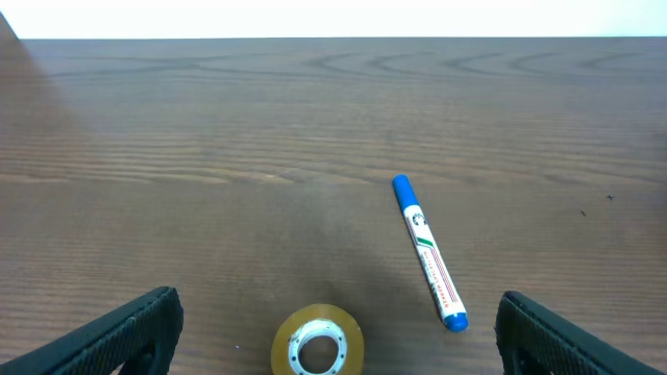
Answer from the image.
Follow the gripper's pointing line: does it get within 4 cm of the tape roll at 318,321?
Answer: Nope
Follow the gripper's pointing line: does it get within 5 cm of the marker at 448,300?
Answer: Nope
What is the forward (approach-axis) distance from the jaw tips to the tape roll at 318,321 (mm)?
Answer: 85 mm
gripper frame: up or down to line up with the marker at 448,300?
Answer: Down
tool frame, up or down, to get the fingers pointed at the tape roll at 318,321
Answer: Down
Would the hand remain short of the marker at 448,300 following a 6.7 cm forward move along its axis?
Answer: Yep
